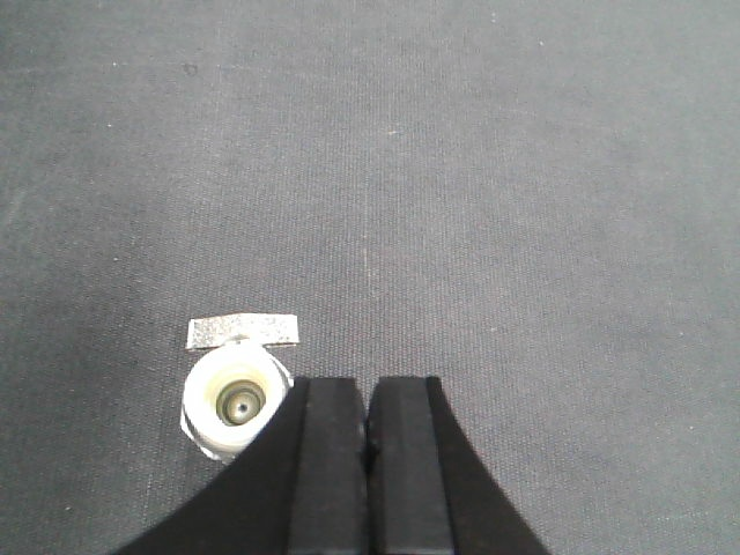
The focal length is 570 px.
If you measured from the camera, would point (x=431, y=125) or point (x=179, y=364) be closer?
point (x=179, y=364)
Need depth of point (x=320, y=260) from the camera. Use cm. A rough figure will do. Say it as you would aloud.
thirty-three centimetres
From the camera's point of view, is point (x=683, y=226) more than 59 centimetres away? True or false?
false
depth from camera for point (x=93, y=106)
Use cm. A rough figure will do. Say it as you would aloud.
thirty-six centimetres
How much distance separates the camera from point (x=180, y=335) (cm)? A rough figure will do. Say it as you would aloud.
thirty-one centimetres
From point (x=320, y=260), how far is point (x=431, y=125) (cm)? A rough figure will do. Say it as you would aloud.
twelve centimetres
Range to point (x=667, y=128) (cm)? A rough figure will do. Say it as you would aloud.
thirty-nine centimetres
